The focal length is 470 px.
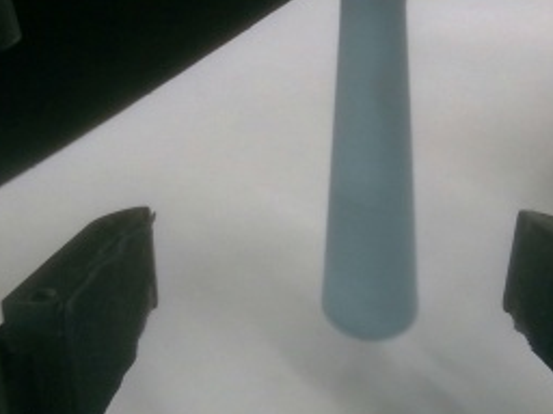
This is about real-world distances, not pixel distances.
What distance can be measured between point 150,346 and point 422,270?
131mm

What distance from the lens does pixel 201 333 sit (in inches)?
8.68

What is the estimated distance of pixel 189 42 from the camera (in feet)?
1.814

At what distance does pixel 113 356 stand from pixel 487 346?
14.2 cm

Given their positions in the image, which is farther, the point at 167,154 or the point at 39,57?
the point at 39,57

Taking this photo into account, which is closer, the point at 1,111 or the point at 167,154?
the point at 167,154

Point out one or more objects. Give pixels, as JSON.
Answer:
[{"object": "handle", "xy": [370, 158]}]

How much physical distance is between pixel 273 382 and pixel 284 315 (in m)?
0.031

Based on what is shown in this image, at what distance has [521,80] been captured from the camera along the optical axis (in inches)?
10.85

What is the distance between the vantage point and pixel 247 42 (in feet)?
1.502

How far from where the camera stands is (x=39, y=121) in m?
0.528

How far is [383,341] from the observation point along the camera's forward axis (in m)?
0.187

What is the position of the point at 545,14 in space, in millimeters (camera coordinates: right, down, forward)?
(187, -135, 319)

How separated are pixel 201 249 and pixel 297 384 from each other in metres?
0.103

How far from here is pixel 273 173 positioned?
0.291 metres

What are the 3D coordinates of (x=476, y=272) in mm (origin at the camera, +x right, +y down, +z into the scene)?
(84, 28, 194)

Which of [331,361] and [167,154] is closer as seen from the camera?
[331,361]

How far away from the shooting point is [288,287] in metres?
0.223
